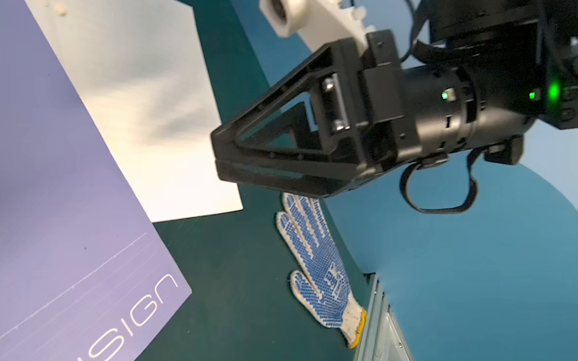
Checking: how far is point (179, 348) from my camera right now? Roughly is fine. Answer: 23 centimetres.
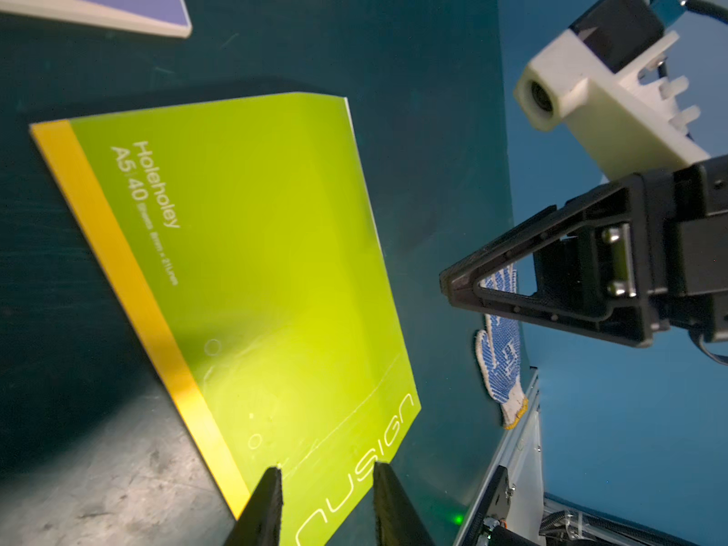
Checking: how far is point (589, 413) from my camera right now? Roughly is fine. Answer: 54 centimetres.
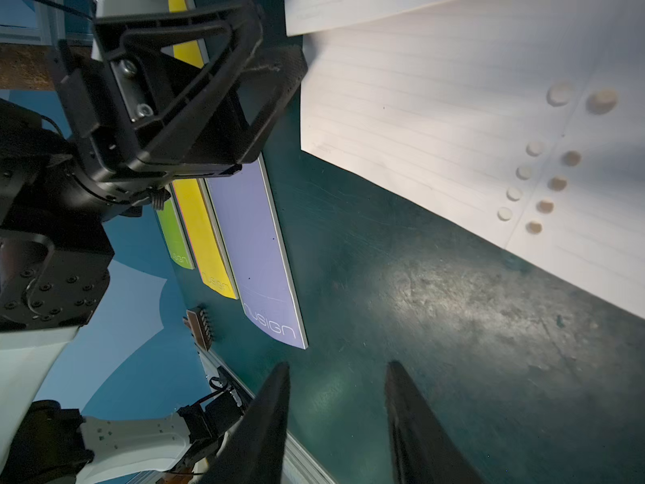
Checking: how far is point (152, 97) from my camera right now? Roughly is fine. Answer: 13 centimetres.
